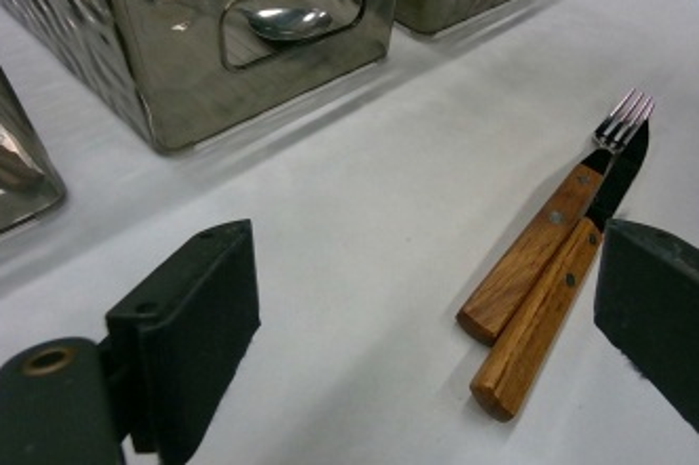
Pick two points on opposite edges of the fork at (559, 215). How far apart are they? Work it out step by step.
Actual size ≈ 1.4 cm
Edge pixels: (545, 205), (574, 226)
Size in pixels = sqrt((574 - 545)^2 + (226 - 205)^2) = 36 px
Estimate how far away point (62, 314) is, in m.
0.149
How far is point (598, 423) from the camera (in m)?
0.152
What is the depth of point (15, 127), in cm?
14.6
